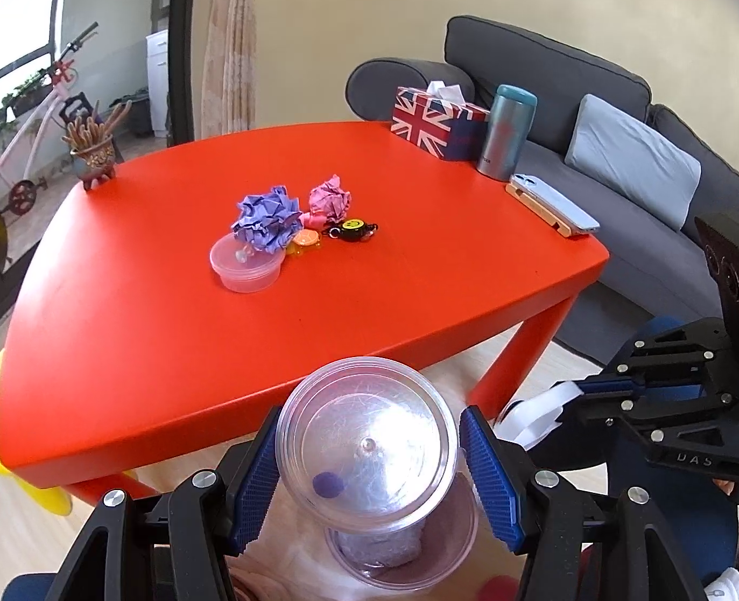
[INFO] depth to the purple paper ball near (267,225) (meters): 0.230
[INFO] the flask near (507,128) depth (meters): 0.427
[INFO] the grey sofa near (556,177) observed depth (meters): 0.709
[INFO] farthest of the phone near (555,209) and the spot at (420,382): phone near (555,209)
[INFO] the smiley keychain near (353,231) depth (from camera) (meters): 0.295
[INFO] lens-to-red table near (157,344) distance (meters): 0.197
[INFO] direct distance the flag tissue box near (437,123)–the pink paper ball near (329,198) (meters): 0.309
[INFO] the flask near (507,128) to the grey sofa near (556,177) straight line (meters): 0.390
